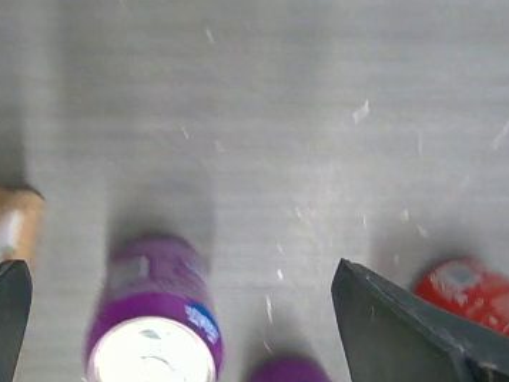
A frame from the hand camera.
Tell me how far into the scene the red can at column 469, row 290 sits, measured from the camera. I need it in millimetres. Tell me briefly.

It's roughly 315 millimetres from the lens.

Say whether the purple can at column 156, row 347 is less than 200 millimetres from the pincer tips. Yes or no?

Yes.

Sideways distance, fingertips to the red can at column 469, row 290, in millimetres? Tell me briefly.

162 millimetres to the right, more or less.

